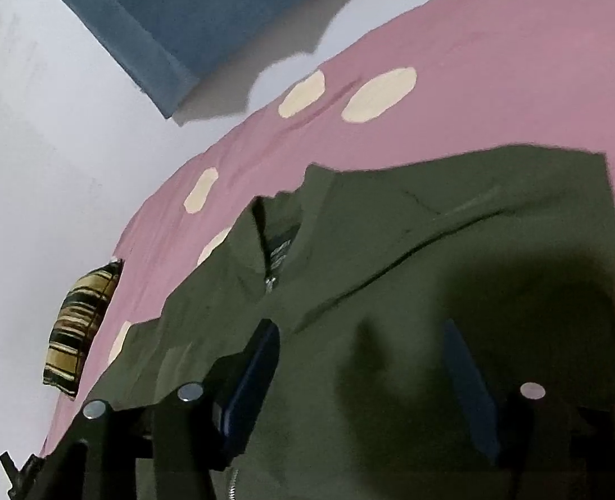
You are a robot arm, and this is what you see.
The range from the camera to pixel <407, 390> is 161 millimetres.
From where the picture was taken, pixel <527, 355> is about 122 millimetres away.
Of pixel <344, 189> and pixel <249, 384>, the lower depth value goes to pixel <249, 384>.
